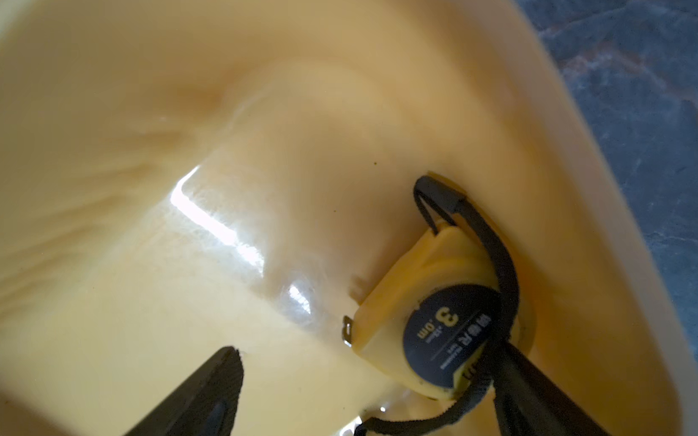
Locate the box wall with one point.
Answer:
[183,137]

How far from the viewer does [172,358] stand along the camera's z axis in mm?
131

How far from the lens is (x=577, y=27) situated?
0.308ft

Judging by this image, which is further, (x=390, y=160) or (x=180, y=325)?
(x=180, y=325)

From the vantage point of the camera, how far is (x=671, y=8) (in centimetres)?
9.2

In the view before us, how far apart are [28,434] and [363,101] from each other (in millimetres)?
191

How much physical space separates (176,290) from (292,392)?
2.69 inches

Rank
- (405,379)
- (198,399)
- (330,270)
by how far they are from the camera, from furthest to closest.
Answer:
1. (330,270)
2. (405,379)
3. (198,399)

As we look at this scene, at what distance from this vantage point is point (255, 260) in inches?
4.59

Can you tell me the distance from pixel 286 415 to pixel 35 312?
4.38 inches

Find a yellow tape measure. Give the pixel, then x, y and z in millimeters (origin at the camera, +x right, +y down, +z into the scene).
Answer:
(442, 334), at (31, 36, 94)

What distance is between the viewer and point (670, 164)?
0.110 meters

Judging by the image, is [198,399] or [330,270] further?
[330,270]

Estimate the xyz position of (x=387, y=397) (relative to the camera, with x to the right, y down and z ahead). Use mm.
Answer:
(19, 82, 141)

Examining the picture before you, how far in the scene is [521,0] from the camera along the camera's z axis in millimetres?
91

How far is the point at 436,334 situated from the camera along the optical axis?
0.094 metres

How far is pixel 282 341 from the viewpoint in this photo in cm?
12.9

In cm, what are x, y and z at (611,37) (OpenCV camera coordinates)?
(9.5, -6.0, 9.5)

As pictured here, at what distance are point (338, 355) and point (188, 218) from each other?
8.4 centimetres
